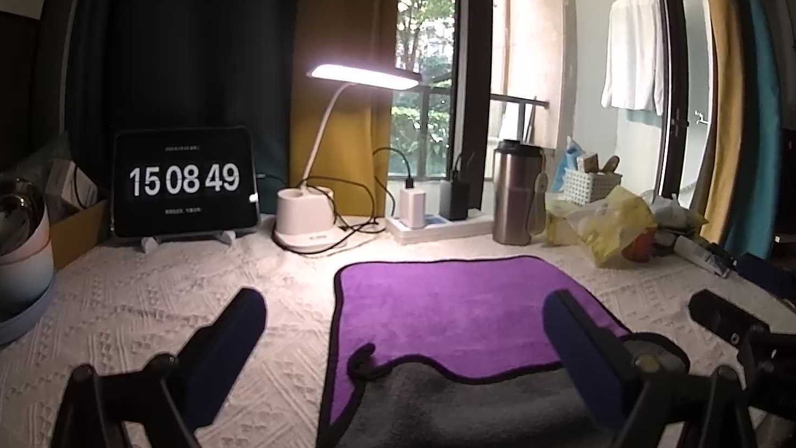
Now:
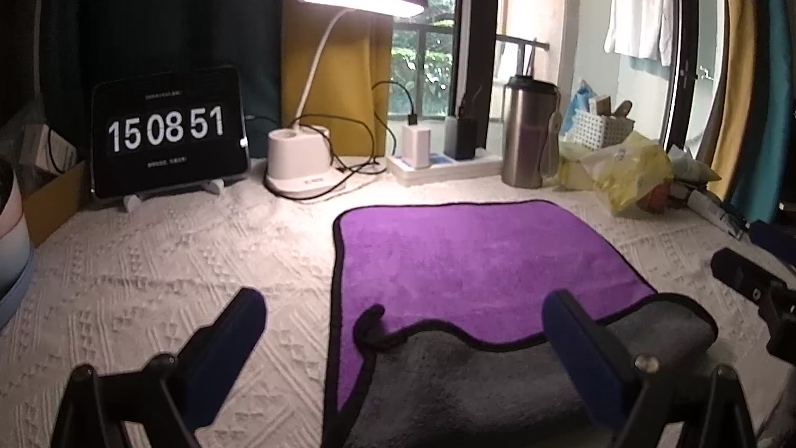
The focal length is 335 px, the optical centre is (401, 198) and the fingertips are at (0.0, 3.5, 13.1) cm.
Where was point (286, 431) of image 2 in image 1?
[284, 441]
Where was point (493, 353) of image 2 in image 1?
[468, 385]
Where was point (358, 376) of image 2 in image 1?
[349, 400]
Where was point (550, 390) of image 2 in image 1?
[515, 415]
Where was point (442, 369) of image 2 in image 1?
[418, 393]
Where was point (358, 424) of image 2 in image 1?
[346, 436]
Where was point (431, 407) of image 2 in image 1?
[407, 423]
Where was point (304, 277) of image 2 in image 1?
[307, 320]
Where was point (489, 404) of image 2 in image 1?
[458, 423]
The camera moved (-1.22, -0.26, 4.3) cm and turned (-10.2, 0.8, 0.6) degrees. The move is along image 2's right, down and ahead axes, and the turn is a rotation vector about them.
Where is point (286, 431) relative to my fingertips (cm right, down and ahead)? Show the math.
Match in image 1: (284, 441)
Lens distortion: too large to triangulate
Estimated depth ≈ 14.2 cm
Right of the camera ≈ -6.3 cm
Down from the camera ≈ 12.7 cm
From the fingertips = (right, down, depth) - fingertips = (-6.3, 12.7, 14.2) - (0.0, 3.5, 13.1) = (-6.3, 9.2, 1.1) cm
Between the fingers? no
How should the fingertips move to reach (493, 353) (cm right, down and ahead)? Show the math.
Match in image 1: (468, 385)
Lens distortion: too large to triangulate
Estimated depth ≈ 19.4 cm
Right of the camera ≈ 6.0 cm
Down from the camera ≈ 10.0 cm
From the fingertips = (right, down, depth) - fingertips = (6.0, 10.0, 19.4) - (0.0, 3.5, 13.1) = (6.0, 6.5, 6.3) cm
Between the fingers? no
